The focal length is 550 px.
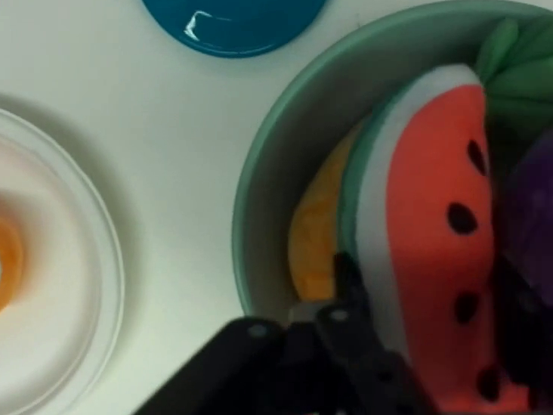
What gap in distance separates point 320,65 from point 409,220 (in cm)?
7.9

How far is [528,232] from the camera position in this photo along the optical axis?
0.155m

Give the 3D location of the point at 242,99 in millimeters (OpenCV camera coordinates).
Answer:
(-17, -54, 279)

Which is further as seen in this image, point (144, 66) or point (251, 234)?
point (144, 66)

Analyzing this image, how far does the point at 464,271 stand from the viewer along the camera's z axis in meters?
0.142

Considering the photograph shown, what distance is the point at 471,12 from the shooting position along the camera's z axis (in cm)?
19.3

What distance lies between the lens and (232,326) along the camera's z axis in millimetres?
121

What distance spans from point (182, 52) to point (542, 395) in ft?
0.745

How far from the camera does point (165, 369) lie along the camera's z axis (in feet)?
0.959

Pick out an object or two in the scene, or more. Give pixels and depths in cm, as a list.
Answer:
- white plate (48, 369): 29.6 cm
- orange-yellow plush toy (313, 233): 18.7 cm
- red watermelon-slice plush toy (434, 195): 14.4 cm

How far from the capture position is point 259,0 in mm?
270

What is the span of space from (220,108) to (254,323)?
0.178 metres

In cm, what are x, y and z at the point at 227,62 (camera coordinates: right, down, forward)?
(-2.4, -7.1, 27.8)

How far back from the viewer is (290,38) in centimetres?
26.8

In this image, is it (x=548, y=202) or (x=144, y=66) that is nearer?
(x=548, y=202)

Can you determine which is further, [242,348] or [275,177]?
[275,177]

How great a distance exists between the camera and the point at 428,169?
0.146 m

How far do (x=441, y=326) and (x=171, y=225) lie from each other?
177 millimetres
